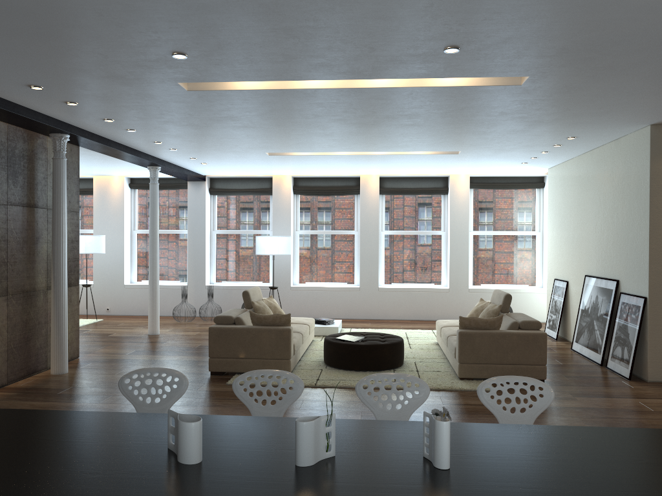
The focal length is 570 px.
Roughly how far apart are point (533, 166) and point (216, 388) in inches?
279

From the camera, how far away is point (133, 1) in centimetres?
331

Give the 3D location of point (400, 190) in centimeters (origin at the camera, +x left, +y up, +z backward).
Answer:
(-146, 120, -1206)

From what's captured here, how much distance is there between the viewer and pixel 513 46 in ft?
13.3

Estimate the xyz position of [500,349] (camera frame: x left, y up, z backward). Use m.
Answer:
(-1.95, -1.17, -6.59)

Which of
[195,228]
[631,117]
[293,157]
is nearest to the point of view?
[631,117]

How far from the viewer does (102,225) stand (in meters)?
12.4

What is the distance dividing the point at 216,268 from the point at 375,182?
3938mm

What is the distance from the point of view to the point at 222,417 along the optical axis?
2.86 m

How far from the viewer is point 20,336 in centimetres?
658

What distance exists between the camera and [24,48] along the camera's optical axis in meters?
4.12

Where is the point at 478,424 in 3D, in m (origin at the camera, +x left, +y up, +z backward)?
(-0.71, -0.85, -2.77)

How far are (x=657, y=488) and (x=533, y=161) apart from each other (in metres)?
8.34

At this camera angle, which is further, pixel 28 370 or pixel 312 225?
pixel 312 225

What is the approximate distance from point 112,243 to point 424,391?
1050 cm

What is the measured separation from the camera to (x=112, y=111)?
612 centimetres

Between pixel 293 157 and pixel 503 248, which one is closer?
pixel 293 157

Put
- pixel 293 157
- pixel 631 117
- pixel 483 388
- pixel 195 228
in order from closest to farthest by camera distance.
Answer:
pixel 483 388, pixel 631 117, pixel 293 157, pixel 195 228

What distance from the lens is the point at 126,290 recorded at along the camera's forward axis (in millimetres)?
12353

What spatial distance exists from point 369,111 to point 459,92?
43.2 inches

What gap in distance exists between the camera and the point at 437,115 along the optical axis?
6.22 meters

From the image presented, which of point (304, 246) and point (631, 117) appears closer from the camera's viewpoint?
point (631, 117)

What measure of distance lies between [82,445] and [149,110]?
14.3 feet
